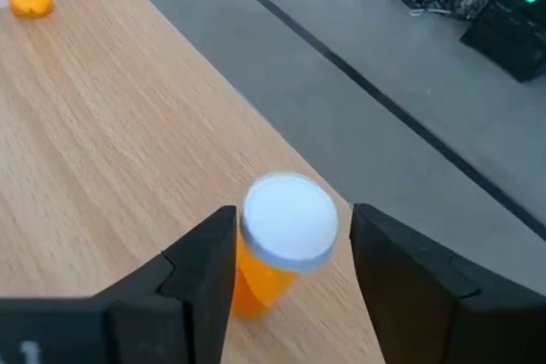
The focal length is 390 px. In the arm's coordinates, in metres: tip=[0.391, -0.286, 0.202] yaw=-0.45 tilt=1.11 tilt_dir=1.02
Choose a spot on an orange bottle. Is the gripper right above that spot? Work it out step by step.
Orange bottle: pixel (272, 263)
Where the gripper would land: (296, 222)
Offset right in the picture ≈ -0.007 m
Offset up in the picture ≈ -0.013 m
Picture right, in the arm's axes = (cos(yaw), sin(yaw)) = (cos(-0.45), sin(-0.45)) = (0.900, -0.435)
Picture up, in the arm's axes = (-sin(yaw), cos(yaw)) = (0.435, 0.900)
Move = offset right * picture right + offset up * picture up = -0.007 * (0.900, -0.435) + (-0.013) * (0.435, 0.900) = (-0.012, -0.009) m
New position = tip + move = (0.391, -0.286) + (-0.012, -0.009) = (0.379, -0.295) m
Distance to move = sqrt((-0.012)^2 + (-0.009)^2) = 0.015 m
Lined up (within 0.02 m)? 0.015 < 0.02, so yes
